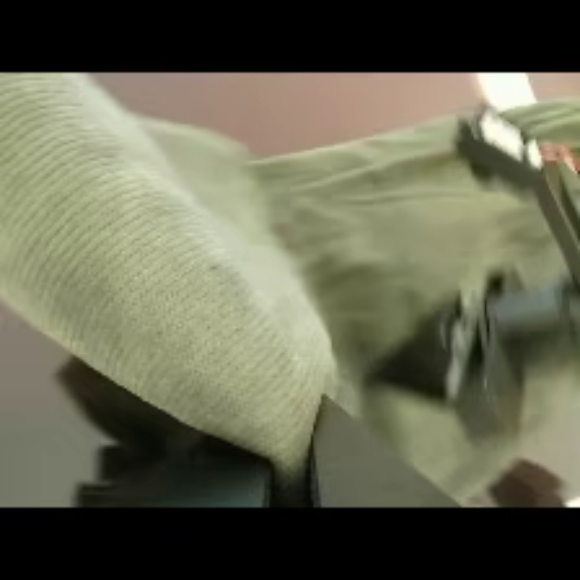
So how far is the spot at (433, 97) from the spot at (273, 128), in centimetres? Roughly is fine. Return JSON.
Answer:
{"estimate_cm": 15}
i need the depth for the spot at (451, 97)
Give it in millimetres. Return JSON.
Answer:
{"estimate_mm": 534}
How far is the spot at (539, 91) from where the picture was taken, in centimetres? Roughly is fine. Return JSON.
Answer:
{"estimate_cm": 55}
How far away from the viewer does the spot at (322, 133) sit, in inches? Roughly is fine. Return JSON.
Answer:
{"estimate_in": 20}
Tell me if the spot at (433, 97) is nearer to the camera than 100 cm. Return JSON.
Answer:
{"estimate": true}
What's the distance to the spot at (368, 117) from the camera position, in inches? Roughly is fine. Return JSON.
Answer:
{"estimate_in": 20}
